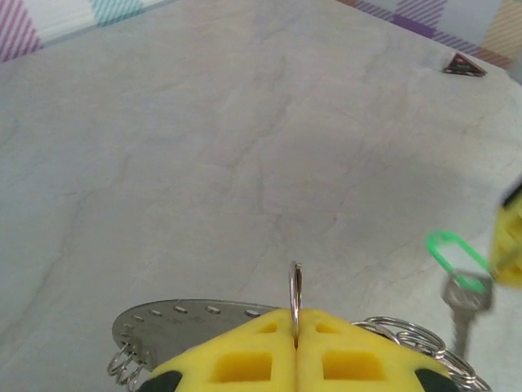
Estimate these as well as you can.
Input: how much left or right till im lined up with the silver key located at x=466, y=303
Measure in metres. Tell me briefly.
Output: 0.089 meters to the right, roughly.
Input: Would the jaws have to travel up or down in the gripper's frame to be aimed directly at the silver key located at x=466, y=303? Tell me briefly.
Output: Go down.
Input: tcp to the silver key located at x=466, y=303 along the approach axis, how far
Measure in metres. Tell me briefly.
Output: 0.079 meters more.
